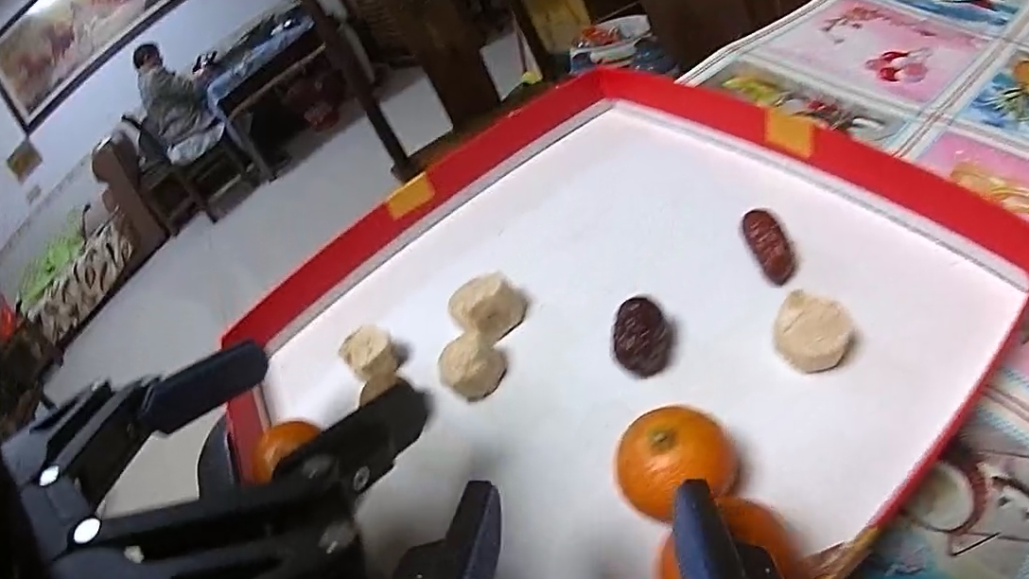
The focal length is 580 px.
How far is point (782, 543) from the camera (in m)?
0.127
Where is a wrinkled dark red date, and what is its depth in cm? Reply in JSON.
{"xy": [638, 337], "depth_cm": 18.5}
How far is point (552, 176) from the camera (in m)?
0.291
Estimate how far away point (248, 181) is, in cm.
313.4
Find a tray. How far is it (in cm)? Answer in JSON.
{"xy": [607, 191], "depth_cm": 26.7}
